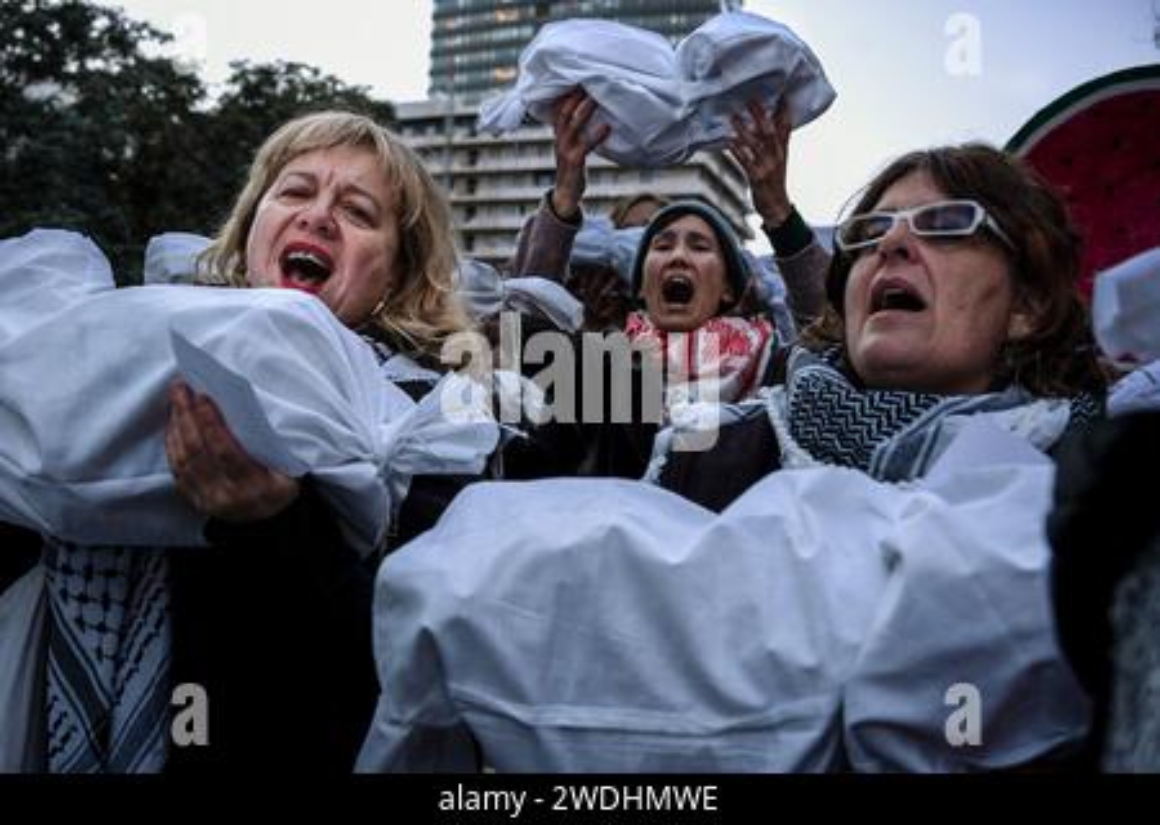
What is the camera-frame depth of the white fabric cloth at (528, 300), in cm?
286.3
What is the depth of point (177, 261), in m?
2.039
